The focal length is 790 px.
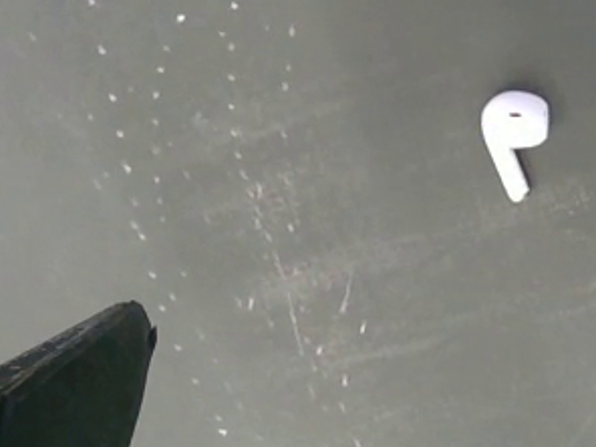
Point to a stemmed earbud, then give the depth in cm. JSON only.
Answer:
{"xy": [512, 139], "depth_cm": 20.3}

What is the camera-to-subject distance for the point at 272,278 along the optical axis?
0.264m

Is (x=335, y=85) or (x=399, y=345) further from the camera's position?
(x=399, y=345)

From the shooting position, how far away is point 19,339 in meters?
0.319

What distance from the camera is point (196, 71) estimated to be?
24.7 cm

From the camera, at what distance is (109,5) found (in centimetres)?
25.0

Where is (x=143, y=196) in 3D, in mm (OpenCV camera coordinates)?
(-50, -9, 272)

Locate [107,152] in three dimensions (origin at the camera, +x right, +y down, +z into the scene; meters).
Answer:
(-0.062, -0.024, 0.271)

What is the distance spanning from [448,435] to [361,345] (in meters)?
0.042

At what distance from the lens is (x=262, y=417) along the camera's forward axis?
287 mm

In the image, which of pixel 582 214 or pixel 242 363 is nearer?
pixel 582 214

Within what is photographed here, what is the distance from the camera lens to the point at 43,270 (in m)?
0.301

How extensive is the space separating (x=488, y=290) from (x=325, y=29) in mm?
91

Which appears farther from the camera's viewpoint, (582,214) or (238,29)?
(238,29)

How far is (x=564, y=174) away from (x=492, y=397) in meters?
0.079

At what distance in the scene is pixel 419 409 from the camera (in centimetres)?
26.0

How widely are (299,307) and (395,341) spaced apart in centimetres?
3.4

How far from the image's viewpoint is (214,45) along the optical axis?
24.1 centimetres
